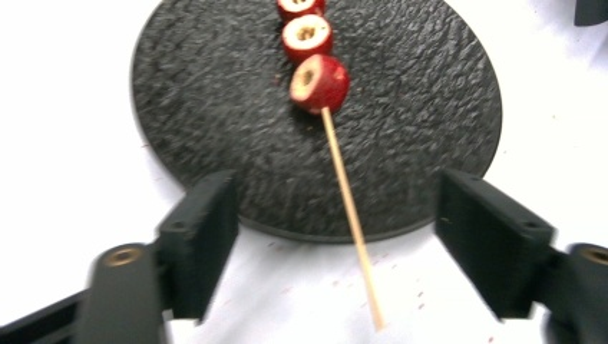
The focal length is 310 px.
the red slice at (321,80) est. width:
3.1 cm
